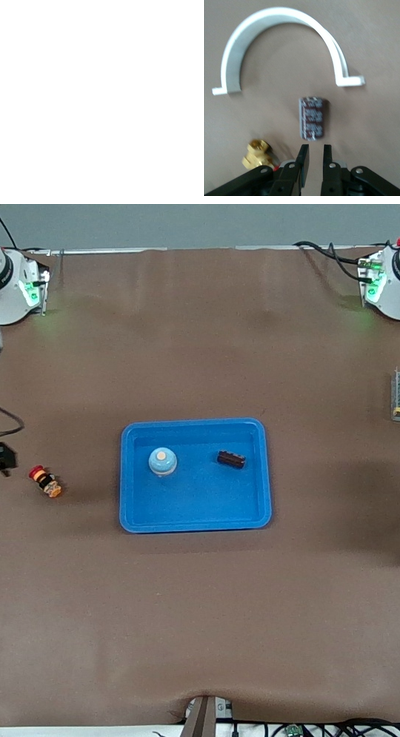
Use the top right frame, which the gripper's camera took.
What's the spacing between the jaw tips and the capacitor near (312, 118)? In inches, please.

1.7

